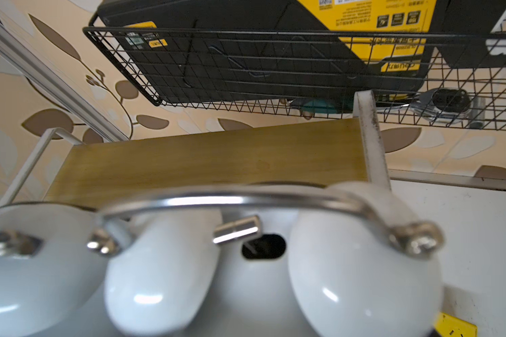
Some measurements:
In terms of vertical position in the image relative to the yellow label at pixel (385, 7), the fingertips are further down.
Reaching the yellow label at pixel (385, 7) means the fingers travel 2.3 in to the right, 4.5 in up and 3.9 in forward.
